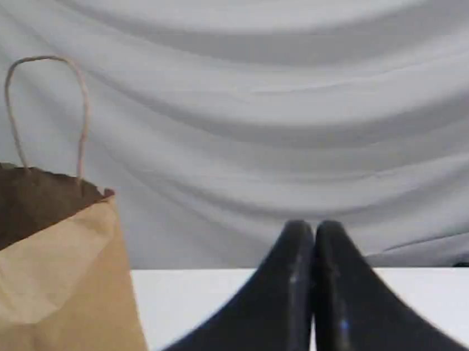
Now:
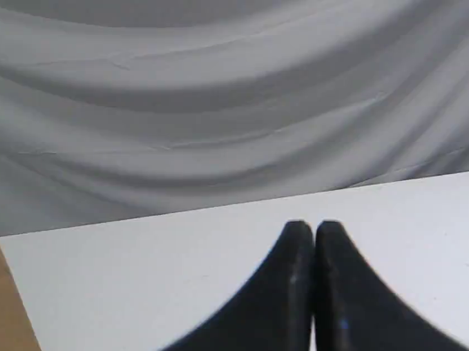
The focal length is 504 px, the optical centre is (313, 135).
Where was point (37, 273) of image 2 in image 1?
[158, 317]
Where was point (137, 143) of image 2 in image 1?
[245, 172]
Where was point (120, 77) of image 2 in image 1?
[235, 111]
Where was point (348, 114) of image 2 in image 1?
[453, 164]
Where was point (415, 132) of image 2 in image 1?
out of view
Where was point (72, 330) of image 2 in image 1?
out of view
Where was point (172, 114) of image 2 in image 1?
[280, 149]
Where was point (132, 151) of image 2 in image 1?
[239, 179]
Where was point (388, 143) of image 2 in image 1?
out of view
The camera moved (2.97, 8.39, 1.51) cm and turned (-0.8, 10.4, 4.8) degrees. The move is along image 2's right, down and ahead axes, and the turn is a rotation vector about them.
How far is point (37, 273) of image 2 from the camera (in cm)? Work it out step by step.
In image 1: (158, 317)
Lens distortion: small
Corrected for the turn = (158, 317) rotated by (0.8, -10.4, -4.8) degrees = (69, 339)
Disparity in y = 339 − 273 = 66 px
Pixels from centre = 339 − 135 = 204 px
Depth = (focal length × move down − pixels from centre × move ahead) / disparity = (504 × 8.39 − 204 × 1.51) / 66 = (4228.56 − 308.04) / 66 = 3920.52 / 66 = 59.4 cm
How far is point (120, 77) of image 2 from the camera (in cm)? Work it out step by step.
In image 1: (235, 111)
Lens distortion: small
Corrected for the turn = (235, 111) rotated by (0.8, -10.4, -4.8) degrees = (135, 114)
Disparity in y = 114 − 77 = 37 px
Pixels from centre = 114 − 135 = -21 px
Depth = (focal length × move down − pixels from centre × move ahead) / disparity = (504 × 8.39 − (-21) × 1.51) / 37 = (4228.56 − (-31.71)) / 37 = 4260.27 / 37 = 115.1 cm
